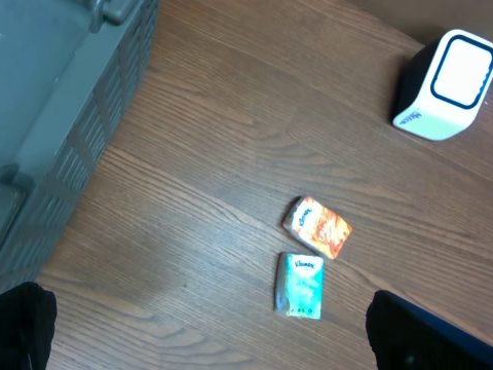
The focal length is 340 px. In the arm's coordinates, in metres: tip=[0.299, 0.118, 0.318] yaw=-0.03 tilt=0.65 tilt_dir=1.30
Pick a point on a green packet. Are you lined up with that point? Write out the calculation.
Green packet: pixel (300, 273)
Going straight down, the gripper lands at: (160, 259)
Error right in the image ≈ 0.169 m
Error up in the image ≈ -0.016 m
Image right, in the arm's axes = (cos(yaw), sin(yaw)) = (cos(-0.03), sin(-0.03)) = (1.000, -0.030)
Image up, in the arm's axes = (-sin(yaw), cos(yaw)) = (0.030, 1.000)
Move = error right · image right + error up · image up = 0.169 · (1.000, -0.030) + (-0.016) · (0.030, 1.000) = (0.169, -0.021) m
Target = tip + move = (0.299, 0.118) + (0.169, -0.021) = (0.468, 0.097) m
Distance to move = √(0.169² + (-0.021)²) = 0.170 m
Lined up (within 0.02 m)? 0.170 ≥ 0.02, so no
